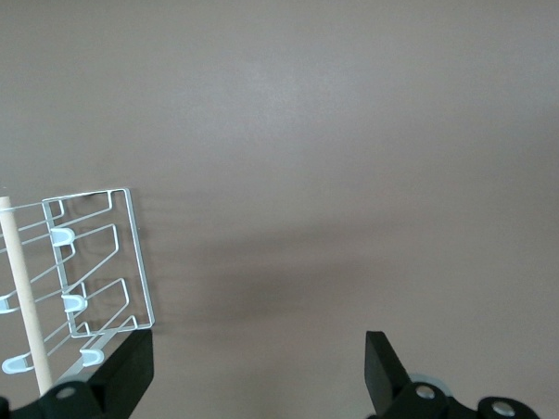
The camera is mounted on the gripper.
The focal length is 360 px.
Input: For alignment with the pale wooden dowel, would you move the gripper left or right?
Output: It's left for the pale wooden dowel.
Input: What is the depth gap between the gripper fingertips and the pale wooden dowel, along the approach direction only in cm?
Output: Approx. 20.3 centimeters.
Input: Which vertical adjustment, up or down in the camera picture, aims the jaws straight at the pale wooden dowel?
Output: Should be up.
